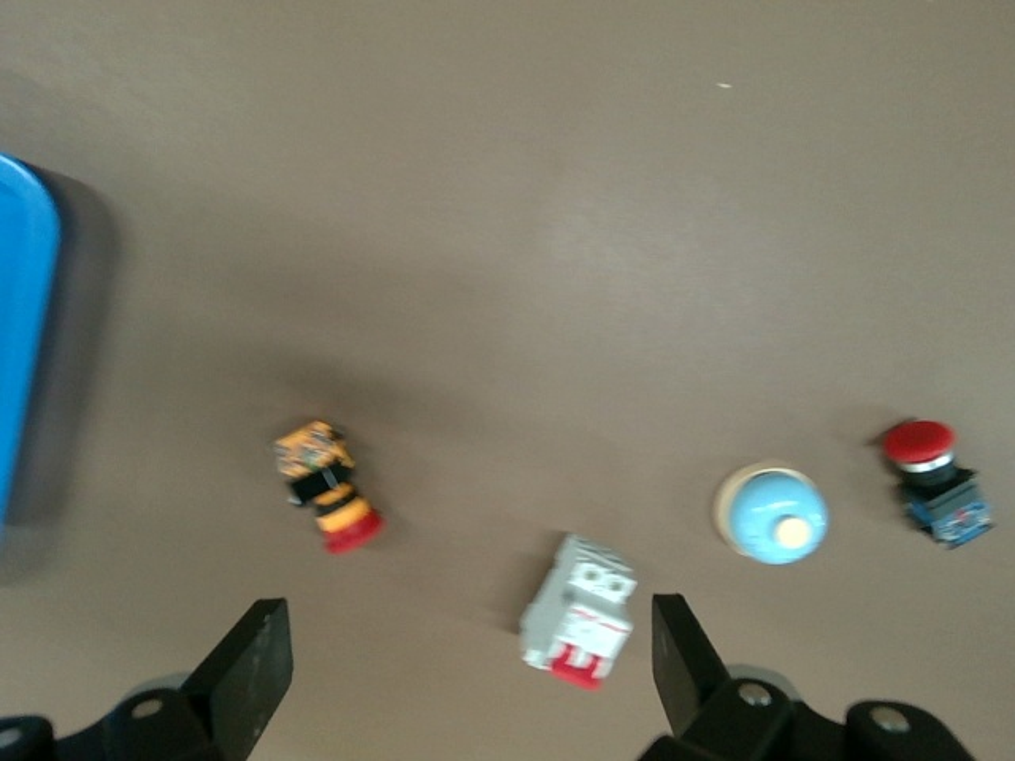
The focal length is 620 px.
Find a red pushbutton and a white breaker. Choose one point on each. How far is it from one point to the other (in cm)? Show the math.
Red pushbutton: at (930, 474), depth ≈ 37.9 cm
White breaker: at (584, 612), depth ≈ 35.0 cm
Offset across the image ≈ 23.1 cm
Depth offset = 37.9 - 35.0 = 2.9 cm
Straight-line distance = sqrt(offset across the image^2 + depth offset^2) = sqrt(23.1^2 + 2.9^2) = 23.3 cm
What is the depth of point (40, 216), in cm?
32.3
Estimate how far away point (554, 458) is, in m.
0.395
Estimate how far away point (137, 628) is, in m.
0.406
